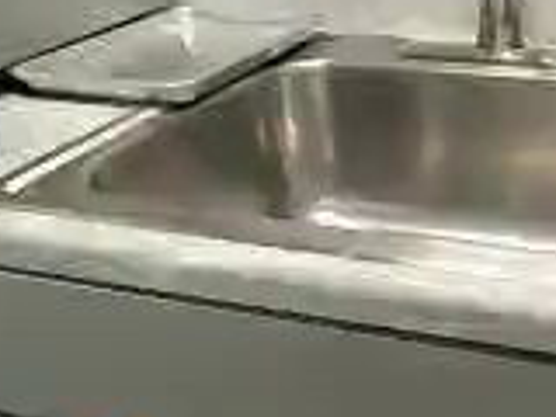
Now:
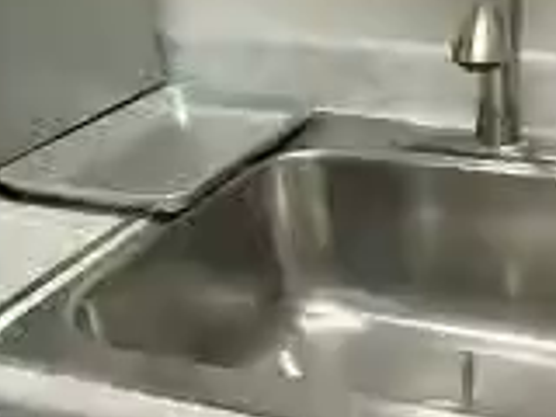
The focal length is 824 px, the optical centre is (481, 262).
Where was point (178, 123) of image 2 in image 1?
[187, 38]
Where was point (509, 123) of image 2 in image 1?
[509, 29]
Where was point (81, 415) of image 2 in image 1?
[96, 252]
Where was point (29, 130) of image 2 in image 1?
[42, 35]
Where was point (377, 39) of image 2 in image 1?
out of view
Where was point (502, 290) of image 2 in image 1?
[503, 193]
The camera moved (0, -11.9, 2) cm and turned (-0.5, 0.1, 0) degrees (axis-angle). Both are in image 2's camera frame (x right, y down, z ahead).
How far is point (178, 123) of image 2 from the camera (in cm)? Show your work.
In image 1: (187, 38)
Lens distortion: small
Without the rotation = (187, 38) rotated by (0.5, -0.1, 0) degrees = (185, 30)
Shift in y = 30 - 123 = -93 px
Pixels from centre = 30 - 262 = -232 px
Depth = (focal length * move down - pixels from centre * move ahead) / shift = (824 * (-11.9) - (-232) * 2) / (-93) = (-9805.6 - (-464)) / (-93) = -9341.6 / (-93) = 100.4 cm
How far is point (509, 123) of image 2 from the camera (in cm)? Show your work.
In image 1: (509, 29)
Lens distortion: small
Without the rotation = (509, 29) rotated by (0.5, -0.1, 0) degrees = (508, 21)
Shift in y = 21 - 123 = -102 px
Pixels from centre = 21 - 262 = -241 px
Depth = (focal length * move down - pixels from centre * move ahead) / shift = (824 * (-11.9) - (-241) * 2) / (-102) = (-9805.6 - (-482)) / (-102) = -9323.6 / (-102) = 91.4 cm
